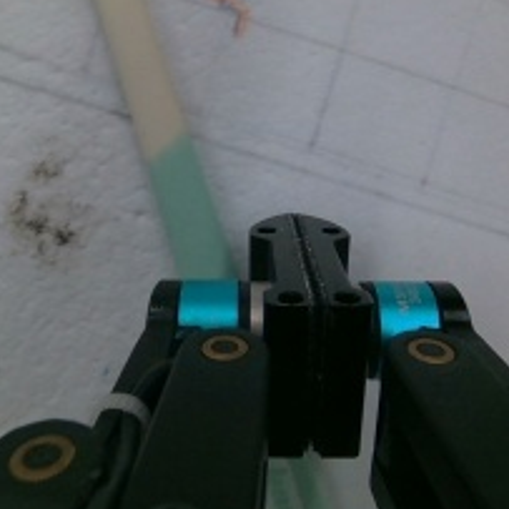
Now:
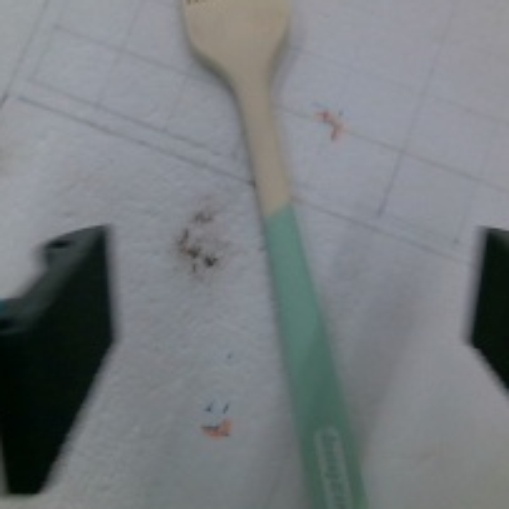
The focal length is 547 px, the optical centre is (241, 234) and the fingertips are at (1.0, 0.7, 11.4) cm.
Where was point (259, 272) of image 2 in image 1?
[139, 247]
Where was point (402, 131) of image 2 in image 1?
[340, 17]
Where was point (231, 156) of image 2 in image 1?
[82, 72]
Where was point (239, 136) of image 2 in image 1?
[92, 39]
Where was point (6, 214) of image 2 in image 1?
out of view
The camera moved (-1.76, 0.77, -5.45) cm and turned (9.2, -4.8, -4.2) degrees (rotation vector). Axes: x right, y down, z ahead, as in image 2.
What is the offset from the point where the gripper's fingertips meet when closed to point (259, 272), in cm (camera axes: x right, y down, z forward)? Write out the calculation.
Match in image 1: (139, 247)
Lens distortion: small
Corrected for the turn = (139, 247) rotated by (-9.2, 4.8, 4.2) degrees = (181, 329)
Parallax in x = 181 − 259 = -78 px
Pixels from centre = 181 − 241 = -60 px
Depth = (focal length × move right − pixels from centre × move ahead) / parallax = (547 × (-1.76) − (-60) × (-5.45)) / (-78) = (-962.72 − 327) / (-78) = -1289.72 / (-78) = 16.5 cm
Right of the camera = (x − centre x) × depth / focal length = (259 − 241) × 16.5 / 547 = 0.5 cm
Down from the camera = (y − centre y) × depth / focal length = (272 − 234) × 16.5 / 547 = 1.1 cm
Offset = (right, down, depth) − fingertips = (0.5, 1.1, 16.5) − (1.0, 0.7, 11.4) = (-0.5, 0.4, 5.1) cm
Between the fingers? no
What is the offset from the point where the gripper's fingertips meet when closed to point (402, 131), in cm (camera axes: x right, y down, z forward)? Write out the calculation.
Match in image 1: (340, 17)
Lens distortion: small
Corrected for the turn = (340, 17) rotated by (-9.2, 4.8, 4.2) degrees = (394, 119)
Parallax in y = 119 − 131 = -12 px
Pixels from centre = 119 − 234 = -115 px
Depth = (focal length × move down − pixels from centre × move ahead) / parallax = (547 × 0.77 − (-115) × (-5.45)) / (-12) = (421.19 − 626.75) / (-12) = -205.56 / (-12) = 17.1 cm
Right of the camera = (x − centre x) × depth / focal length = (402 − 241) × 17.1 / 547 = 5.0 cm
Down from the camera = (y − centre y) × depth / focal length = (131 − 234) × 17.1 / 547 = -3.2 cm
Offset = (right, down, depth) − fingertips = (5.0, -3.2, 17.1) − (1.0, 0.7, 11.4) = (4.0, -3.9, 5.7) cm
Between the fingers? no
